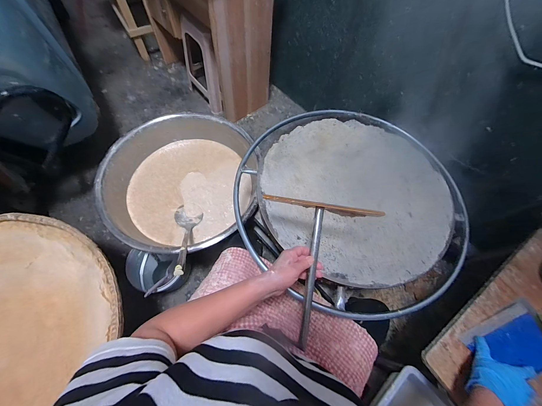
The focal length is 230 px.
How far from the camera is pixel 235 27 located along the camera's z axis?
1.08 m

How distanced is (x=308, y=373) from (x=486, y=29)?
1.09 m

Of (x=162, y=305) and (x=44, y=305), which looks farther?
(x=162, y=305)

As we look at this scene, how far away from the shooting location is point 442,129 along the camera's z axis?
3.480 feet

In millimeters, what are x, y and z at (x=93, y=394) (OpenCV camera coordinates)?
(-157, 169, 207)

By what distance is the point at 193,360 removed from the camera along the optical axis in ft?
0.84

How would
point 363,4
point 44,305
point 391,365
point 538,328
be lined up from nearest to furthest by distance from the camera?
point 538,328
point 44,305
point 391,365
point 363,4

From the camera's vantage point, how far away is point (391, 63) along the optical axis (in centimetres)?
104.7

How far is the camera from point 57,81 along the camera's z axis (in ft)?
2.83

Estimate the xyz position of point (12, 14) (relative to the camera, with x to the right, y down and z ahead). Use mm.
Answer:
(-803, -587, 727)

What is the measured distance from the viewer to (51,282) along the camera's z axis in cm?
70.7

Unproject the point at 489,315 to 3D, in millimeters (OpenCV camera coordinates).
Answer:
(532, 275, 570)

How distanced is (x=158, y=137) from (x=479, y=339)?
4.111 ft

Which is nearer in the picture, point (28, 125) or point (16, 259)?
point (16, 259)

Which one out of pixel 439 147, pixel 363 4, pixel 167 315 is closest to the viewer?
pixel 167 315

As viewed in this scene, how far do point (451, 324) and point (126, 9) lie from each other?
2144 mm

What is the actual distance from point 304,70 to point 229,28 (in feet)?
1.74

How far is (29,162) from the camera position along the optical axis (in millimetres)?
1034

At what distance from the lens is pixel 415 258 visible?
0.62 metres

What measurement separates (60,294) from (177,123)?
0.76m

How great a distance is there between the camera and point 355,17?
1016 mm

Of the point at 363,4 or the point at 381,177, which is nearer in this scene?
the point at 381,177

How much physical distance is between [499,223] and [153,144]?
156.4 centimetres
